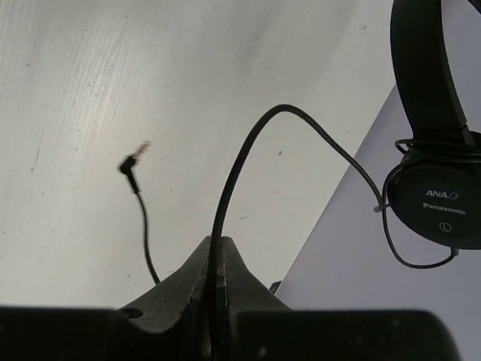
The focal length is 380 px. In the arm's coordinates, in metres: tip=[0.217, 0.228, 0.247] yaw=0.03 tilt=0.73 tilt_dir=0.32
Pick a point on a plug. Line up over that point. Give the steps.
Plug: pixel (130, 167)
Going straight down, the gripper lands at: (29, 75)
Error right in the image ≈ 0.066 m
Error up in the image ≈ -0.115 m
Image right, in the arm's axes = (cos(yaw), sin(yaw)) = (cos(0.03), sin(0.03)) = (1.000, 0.030)
Image up, in the arm's axes = (-sin(yaw), cos(yaw)) = (-0.030, 1.000)
Move = error right × image right + error up × image up = 0.066 × (1.000, 0.030) + (-0.115) × (-0.030, 1.000) = (0.069, -0.113) m
Goal = tip + move = (0.217, 0.228) + (0.069, -0.113) = (0.286, 0.115) m
Distance to move = √(0.069² + (-0.113)²) = 0.132 m
Lined up before moving (within 0.02 m)? 0.132 ≥ 0.02, so no
